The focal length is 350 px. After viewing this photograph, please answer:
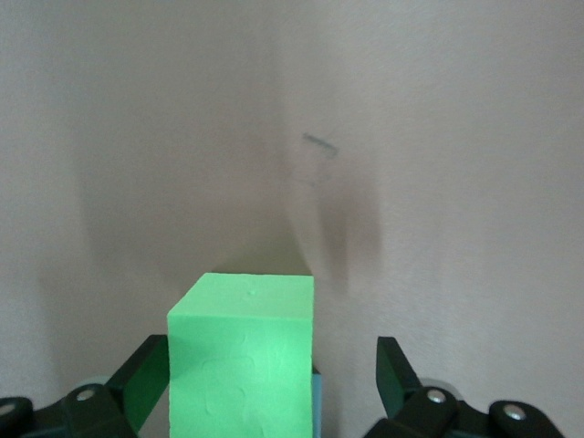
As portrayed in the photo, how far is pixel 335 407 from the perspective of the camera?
20.6 centimetres

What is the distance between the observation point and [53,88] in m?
0.193

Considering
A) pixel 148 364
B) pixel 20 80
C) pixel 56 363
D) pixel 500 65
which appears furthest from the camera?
pixel 56 363

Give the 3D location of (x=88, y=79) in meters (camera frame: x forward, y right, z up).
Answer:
(0.191, -0.113, 0.078)

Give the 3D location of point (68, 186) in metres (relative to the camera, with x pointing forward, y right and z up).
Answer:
(0.201, -0.129, 0.021)

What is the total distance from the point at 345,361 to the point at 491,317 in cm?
8.4

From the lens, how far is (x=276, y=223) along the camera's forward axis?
0.193m

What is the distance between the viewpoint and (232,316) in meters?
0.139

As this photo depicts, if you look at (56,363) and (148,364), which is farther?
(56,363)

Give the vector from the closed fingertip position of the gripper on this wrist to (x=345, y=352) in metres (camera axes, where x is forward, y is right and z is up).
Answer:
(0.036, 0.039, -0.012)

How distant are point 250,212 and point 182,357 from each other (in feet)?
0.270

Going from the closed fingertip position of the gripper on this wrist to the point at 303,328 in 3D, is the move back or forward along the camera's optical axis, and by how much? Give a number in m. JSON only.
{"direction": "back", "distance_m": 0.027}

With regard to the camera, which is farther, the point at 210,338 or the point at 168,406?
the point at 168,406

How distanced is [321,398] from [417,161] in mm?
144

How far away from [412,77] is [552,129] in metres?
0.074

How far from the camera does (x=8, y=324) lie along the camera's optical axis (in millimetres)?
217

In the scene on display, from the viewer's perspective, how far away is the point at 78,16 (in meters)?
0.187

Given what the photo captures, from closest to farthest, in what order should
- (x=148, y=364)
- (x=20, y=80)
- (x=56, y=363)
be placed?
(x=148, y=364) < (x=20, y=80) < (x=56, y=363)

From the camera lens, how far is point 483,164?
0.180 m

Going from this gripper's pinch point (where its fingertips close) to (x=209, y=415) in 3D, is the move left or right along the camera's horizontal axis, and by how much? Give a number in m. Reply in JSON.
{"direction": "left", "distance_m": 0.024}

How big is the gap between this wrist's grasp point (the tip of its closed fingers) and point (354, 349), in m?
0.058

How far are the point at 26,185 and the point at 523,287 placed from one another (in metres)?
0.283

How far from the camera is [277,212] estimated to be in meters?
0.192

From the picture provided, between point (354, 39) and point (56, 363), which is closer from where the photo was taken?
point (354, 39)

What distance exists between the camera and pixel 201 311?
143 mm

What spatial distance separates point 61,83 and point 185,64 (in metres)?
0.071

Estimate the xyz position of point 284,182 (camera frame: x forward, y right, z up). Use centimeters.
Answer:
(19.0, -0.6, 2.1)
